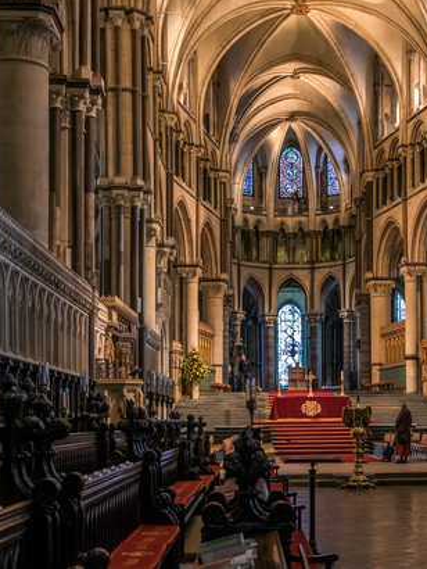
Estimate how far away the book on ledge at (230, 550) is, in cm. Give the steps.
Edge pixels: (198, 551), (256, 551)
Physical span ≈ 18.8 cm
Span in pixels = 256 - 198 = 58 px
Focal length ≈ 1160 px
Depth = focal length * physical span / span in pixels = 1160 * 18.8 / 58 = 376.0 cm
